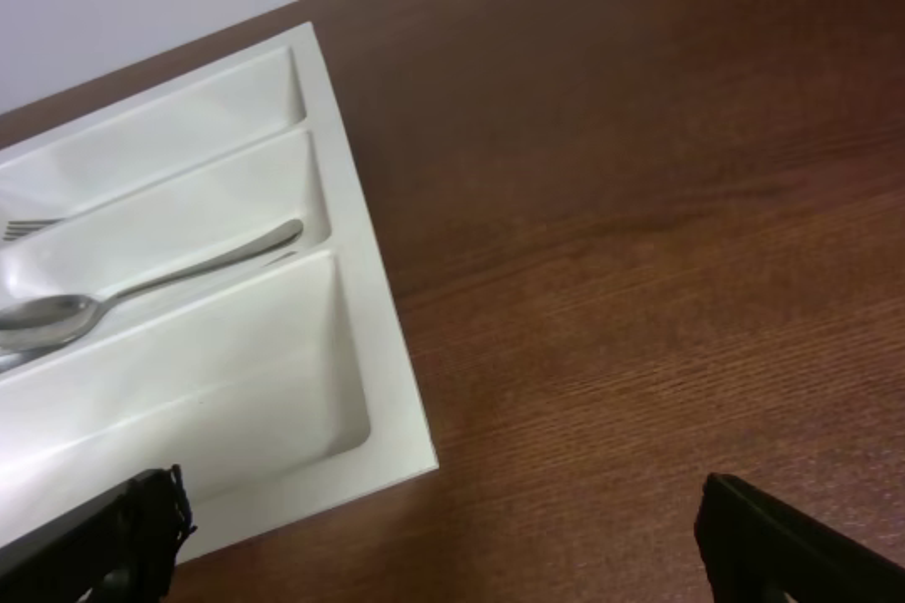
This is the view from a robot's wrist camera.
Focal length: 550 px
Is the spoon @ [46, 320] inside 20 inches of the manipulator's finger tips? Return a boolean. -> true
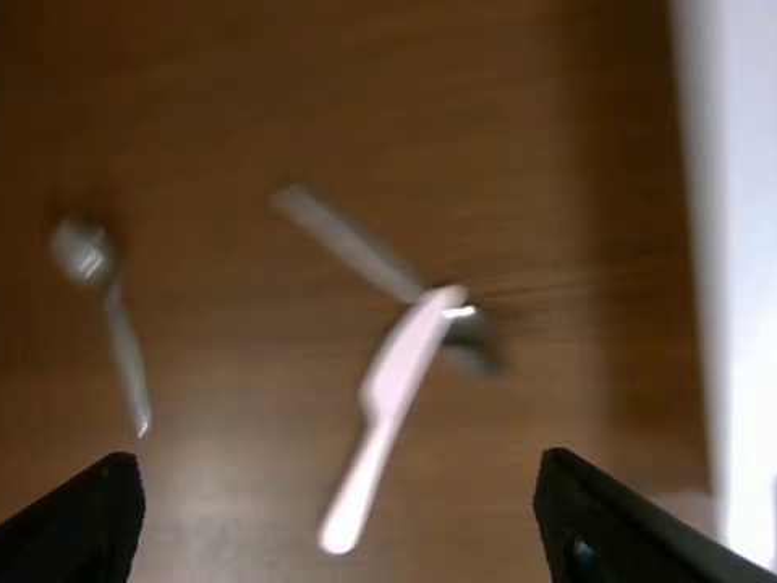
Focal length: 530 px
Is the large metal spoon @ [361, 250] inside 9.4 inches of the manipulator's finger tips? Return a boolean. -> true
